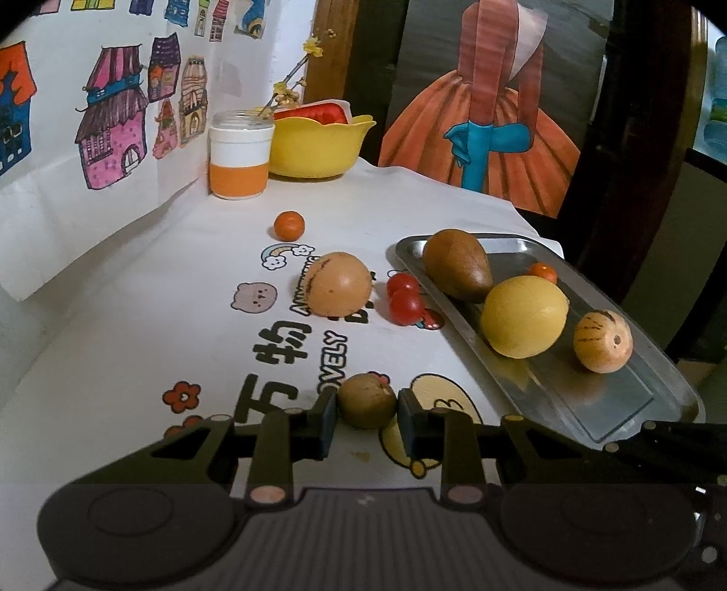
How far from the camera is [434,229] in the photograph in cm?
40.2

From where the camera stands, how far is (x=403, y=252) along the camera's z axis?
12.14 inches

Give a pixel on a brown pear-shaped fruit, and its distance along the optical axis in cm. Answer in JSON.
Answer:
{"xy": [458, 265], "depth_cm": 25.3}

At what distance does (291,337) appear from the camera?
8.26 inches

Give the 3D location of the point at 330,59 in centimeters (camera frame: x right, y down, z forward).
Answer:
(-7.1, -48.2, 49.6)

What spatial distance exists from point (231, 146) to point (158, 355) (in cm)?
28.2

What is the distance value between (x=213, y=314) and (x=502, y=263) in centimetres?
29.1

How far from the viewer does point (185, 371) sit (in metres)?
0.17

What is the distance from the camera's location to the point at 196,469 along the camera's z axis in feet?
0.21

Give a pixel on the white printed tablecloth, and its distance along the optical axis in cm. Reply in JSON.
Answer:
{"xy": [136, 328], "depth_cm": 18.7}

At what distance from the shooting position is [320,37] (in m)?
0.46

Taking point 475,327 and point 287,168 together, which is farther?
point 287,168

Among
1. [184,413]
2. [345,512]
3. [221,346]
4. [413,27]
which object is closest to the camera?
[345,512]

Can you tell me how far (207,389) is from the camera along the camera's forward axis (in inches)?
6.49

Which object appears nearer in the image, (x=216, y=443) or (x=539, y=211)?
(x=216, y=443)

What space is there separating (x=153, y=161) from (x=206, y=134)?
13.8 centimetres

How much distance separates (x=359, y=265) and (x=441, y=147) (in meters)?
0.74

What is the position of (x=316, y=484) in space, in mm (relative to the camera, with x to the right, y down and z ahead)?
(-23, 75, 136)

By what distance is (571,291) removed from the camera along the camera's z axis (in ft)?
1.04
